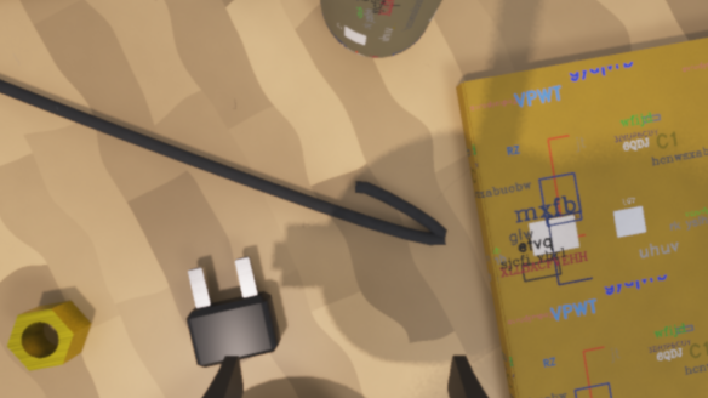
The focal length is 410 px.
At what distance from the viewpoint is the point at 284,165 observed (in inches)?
7.69

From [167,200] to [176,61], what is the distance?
66 millimetres

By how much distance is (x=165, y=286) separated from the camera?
0.645 feet

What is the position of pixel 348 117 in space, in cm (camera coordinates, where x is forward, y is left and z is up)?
(19.5, 0.3, 3.9)

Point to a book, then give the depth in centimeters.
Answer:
(616, 227), 19.1 centimeters

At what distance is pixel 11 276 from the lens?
0.194 metres

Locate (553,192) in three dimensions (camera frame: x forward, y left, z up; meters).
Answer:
(0.189, -0.093, 0.003)

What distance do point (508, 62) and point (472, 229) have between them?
83 millimetres

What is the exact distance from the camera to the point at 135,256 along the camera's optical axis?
0.196m

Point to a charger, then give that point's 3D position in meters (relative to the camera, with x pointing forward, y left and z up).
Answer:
[232, 319], at (0.185, 0.055, -0.054)

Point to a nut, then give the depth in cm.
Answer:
[35,339], 19.0 cm

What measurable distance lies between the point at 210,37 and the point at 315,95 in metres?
0.057

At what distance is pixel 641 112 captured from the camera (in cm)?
18.9

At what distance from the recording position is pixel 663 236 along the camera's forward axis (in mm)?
192

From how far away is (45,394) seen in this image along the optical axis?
7.78 inches

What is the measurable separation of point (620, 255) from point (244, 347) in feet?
0.590

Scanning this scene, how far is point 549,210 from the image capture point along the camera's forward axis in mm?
190
